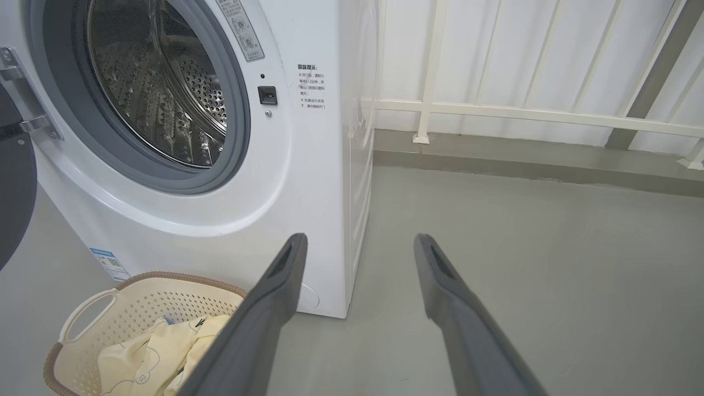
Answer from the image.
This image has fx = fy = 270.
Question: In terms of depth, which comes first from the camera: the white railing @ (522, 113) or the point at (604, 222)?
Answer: point at (604, 222)

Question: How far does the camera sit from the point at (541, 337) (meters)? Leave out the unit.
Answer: 0.53

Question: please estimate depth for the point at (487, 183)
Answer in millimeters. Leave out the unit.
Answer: 1026

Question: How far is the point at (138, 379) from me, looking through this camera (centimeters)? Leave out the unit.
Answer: 41

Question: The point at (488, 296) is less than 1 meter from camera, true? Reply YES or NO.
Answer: YES.

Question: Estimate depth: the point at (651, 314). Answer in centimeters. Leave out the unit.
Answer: 56

